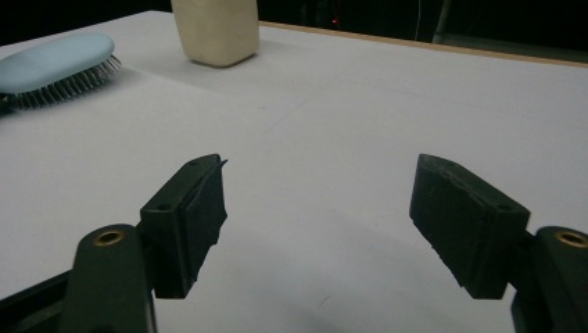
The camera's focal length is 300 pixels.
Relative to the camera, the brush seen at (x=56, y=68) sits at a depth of 29.4 cm.
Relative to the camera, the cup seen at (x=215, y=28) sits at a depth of 33.0 cm.
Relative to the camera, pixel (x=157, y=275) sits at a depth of 7.2 cm.
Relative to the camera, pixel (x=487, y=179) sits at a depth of 19.8 cm.
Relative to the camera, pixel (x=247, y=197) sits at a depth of 19.1 cm.
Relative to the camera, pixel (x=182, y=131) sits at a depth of 25.6 cm.
